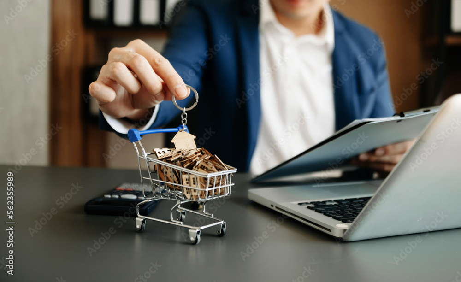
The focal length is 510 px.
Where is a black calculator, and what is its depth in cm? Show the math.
Position in the image: (122, 201)
Endpoints: (84, 207), (158, 200)
Span in pixels = √((158 - 84)² + (207 - 200)²) = 74 px
Actual span ≈ 10.7 cm
Distance = focal length · actual span / span in pixels = 510 · 10.7 / 74 = 73.7 cm
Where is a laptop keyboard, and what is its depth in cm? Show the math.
Position in the image: (339, 208)
Endpoints: (298, 204), (366, 204)
Span in pixels = 366 - 298 = 68 px
Actual span ≈ 9.7 cm
Distance = focal length · actual span / span in pixels = 510 · 9.7 / 68 = 72.8 cm
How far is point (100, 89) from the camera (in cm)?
77.0
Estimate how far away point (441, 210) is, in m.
0.66
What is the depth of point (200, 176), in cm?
61.0
